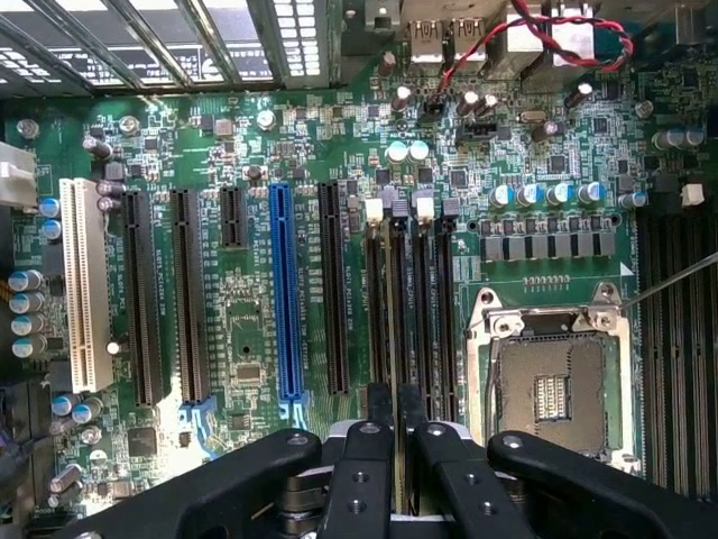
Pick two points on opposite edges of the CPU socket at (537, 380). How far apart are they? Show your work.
True size ≈ 7.7 cm
Edges: (466, 384), (630, 377)
Size in the image = √((630 − 466)² + (384 − 377)²) = 164 px
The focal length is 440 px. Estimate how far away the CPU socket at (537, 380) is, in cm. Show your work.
Distance from the camera = focal length × true size / size in the image = 440 × 7.7 / 164 = 20.7 cm
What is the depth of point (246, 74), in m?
0.18
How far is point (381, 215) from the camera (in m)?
0.18
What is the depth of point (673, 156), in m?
0.20
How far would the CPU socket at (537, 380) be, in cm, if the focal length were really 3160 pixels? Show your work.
Distance from the camera = focal length × true size / size in the image = 3160 × 7.7 / 164 = 148.4 cm
